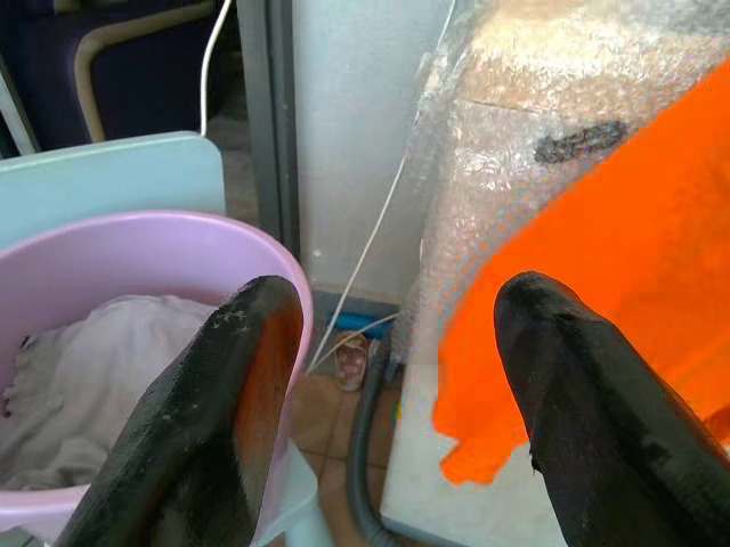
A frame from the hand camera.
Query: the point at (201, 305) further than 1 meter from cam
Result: No
